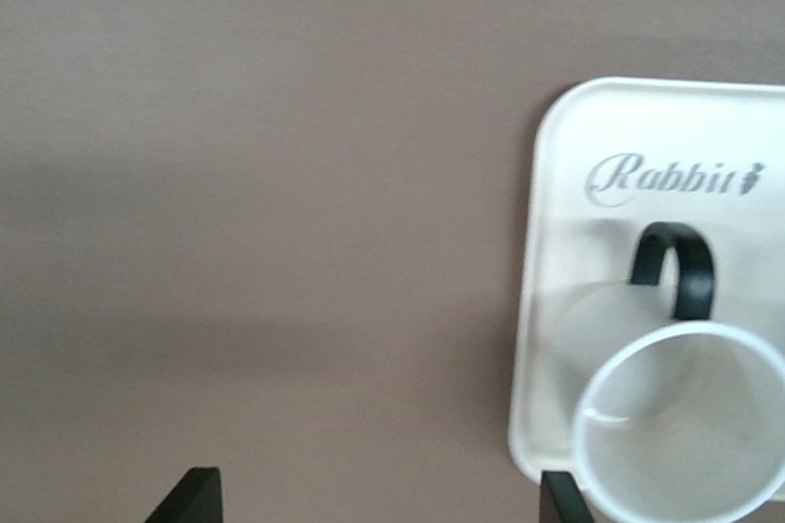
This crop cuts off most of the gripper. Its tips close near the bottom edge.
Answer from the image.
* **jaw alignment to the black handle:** Right: 12 cm, then up: 5 cm
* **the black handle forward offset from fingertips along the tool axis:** 9 cm
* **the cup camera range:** 33 cm
